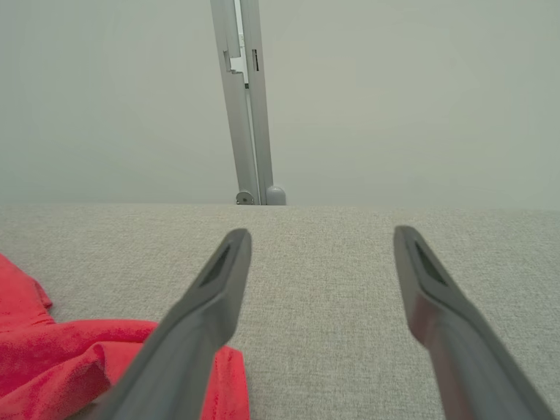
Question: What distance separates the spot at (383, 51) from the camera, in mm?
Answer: The spot at (383, 51) sits about 587 millimeters away.

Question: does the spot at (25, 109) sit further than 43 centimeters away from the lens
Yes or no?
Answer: yes

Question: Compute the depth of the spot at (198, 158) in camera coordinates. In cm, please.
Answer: That's 73.0 centimeters.

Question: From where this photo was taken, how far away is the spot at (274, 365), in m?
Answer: Its depth is about 0.224 meters.

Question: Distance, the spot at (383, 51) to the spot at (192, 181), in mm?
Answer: ~440 millimeters

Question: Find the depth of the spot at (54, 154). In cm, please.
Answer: Its depth is about 77.5 centimeters.

